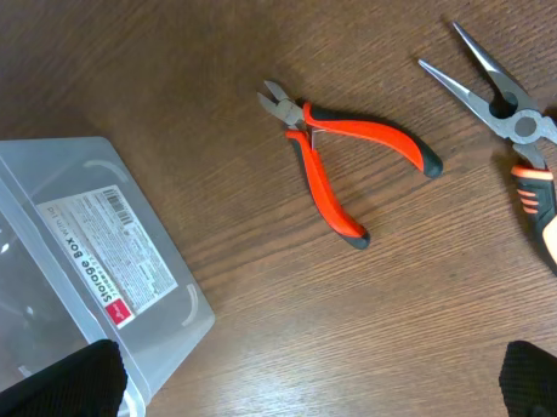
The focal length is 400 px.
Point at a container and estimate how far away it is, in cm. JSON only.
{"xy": [60, 274], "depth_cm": 20.8}
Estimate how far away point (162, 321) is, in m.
0.253
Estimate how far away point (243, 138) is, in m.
0.254
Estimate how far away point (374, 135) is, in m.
0.214
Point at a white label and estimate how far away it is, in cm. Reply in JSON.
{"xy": [91, 220], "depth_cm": 24.1}
